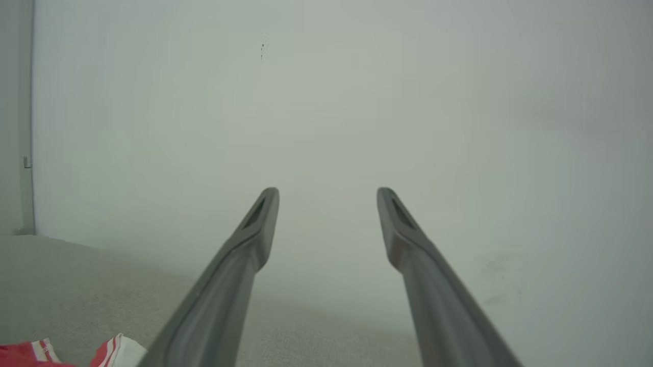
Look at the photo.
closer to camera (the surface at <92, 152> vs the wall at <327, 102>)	The wall at <327, 102>.
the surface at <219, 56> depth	24.7 inches.
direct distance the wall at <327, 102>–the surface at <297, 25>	7.7 inches.
